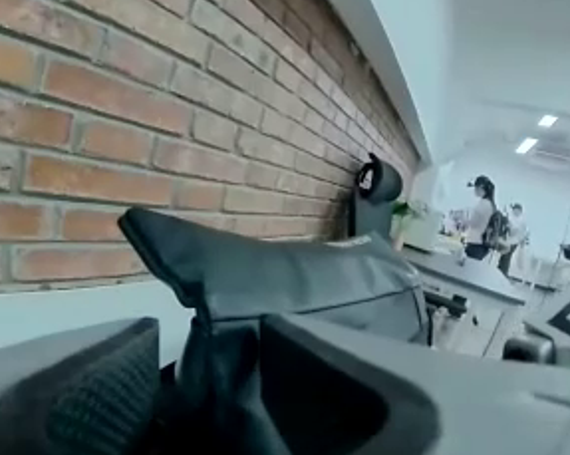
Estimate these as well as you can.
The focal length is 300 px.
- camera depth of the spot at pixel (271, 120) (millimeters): 617
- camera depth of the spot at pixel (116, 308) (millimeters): 407
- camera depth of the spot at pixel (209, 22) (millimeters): 397
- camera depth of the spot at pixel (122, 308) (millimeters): 416
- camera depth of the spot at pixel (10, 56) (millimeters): 193
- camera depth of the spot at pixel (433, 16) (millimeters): 1259
